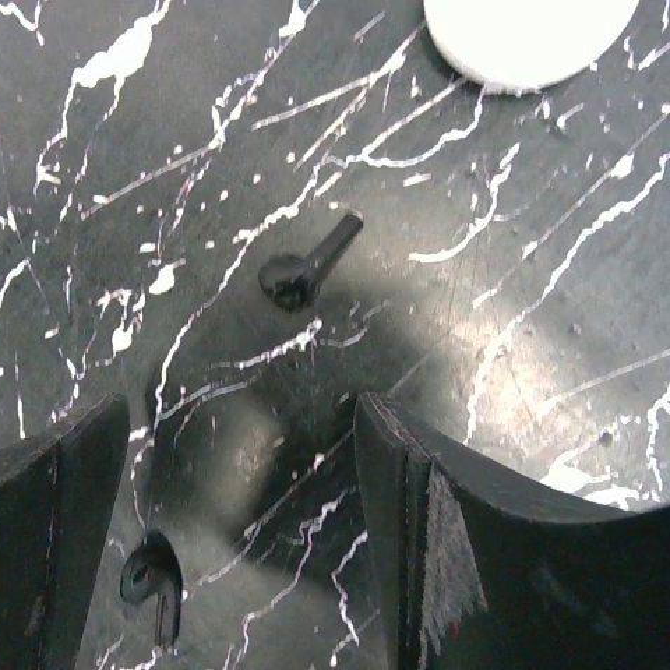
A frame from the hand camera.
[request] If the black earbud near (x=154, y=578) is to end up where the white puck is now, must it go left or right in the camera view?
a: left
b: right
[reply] b
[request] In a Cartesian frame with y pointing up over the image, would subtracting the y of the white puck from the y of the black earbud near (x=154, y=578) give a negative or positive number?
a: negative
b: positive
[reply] a
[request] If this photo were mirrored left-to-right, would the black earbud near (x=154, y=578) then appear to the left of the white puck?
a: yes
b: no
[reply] b
